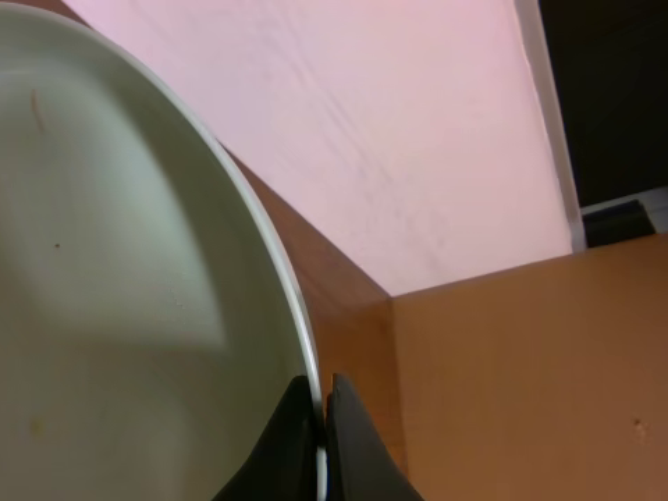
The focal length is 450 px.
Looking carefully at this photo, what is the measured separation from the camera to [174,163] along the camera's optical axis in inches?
4.51

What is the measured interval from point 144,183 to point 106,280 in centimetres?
3.0

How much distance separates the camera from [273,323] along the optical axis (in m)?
0.11

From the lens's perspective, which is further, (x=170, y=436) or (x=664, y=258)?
(x=664, y=258)

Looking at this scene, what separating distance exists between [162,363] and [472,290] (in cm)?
79.4

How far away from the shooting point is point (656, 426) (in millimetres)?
635

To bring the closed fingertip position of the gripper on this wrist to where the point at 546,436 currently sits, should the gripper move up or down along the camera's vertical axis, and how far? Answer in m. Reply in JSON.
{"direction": "down", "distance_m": 0.242}

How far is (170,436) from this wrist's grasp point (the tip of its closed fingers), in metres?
0.05

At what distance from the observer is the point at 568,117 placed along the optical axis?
0.60m

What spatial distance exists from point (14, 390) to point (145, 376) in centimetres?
4.7

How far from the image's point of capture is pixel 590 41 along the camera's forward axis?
513mm

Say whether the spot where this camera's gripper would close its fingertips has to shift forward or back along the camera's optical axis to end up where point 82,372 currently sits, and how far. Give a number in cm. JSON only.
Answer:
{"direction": "forward", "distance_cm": 3.3}

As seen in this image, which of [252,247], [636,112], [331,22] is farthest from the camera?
[636,112]

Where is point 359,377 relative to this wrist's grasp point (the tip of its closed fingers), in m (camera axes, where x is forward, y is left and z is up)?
(0.625, -0.044, -0.167)

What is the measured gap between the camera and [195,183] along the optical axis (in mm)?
114

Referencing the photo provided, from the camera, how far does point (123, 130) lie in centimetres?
11.6

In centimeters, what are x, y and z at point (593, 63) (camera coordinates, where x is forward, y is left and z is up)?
(53.8, -30.4, 22.0)

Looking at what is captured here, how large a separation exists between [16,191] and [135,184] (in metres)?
0.04

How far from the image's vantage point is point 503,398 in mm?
735

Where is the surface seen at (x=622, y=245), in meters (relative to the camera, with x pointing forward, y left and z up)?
(0.778, -0.486, 0.008)

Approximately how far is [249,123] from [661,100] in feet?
1.74

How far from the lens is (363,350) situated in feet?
2.51

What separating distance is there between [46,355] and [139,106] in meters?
0.08

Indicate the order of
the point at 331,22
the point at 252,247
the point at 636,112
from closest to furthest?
the point at 252,247 → the point at 331,22 → the point at 636,112

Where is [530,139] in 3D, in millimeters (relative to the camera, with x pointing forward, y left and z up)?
(566, -242, 137)

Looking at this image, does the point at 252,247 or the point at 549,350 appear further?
the point at 549,350
